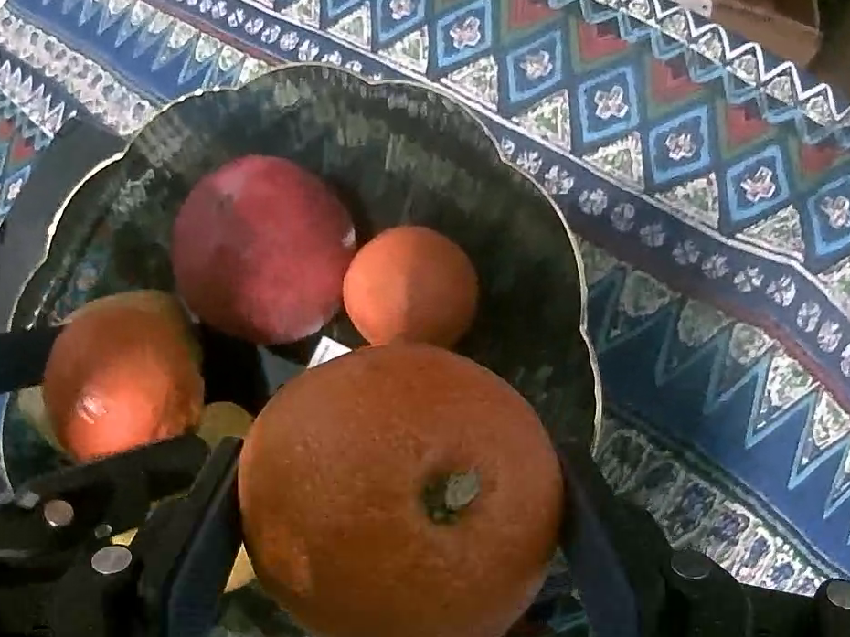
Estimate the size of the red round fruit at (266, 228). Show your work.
Physical size: about 6.6 cm
Edge pixels: (237, 336), (285, 160)
Size in pixels = sqrt((285 - 237)^2 + (336 - 160)^2) = 182 px
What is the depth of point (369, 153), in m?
0.244
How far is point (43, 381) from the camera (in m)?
0.137
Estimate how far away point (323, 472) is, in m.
0.088
